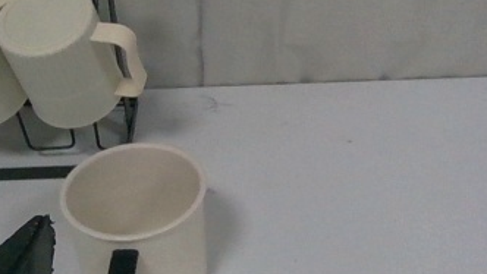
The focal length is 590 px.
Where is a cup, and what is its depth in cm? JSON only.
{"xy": [134, 198], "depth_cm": 43.7}
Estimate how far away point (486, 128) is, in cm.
56.5
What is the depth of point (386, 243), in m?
0.44
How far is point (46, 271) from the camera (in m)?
0.10
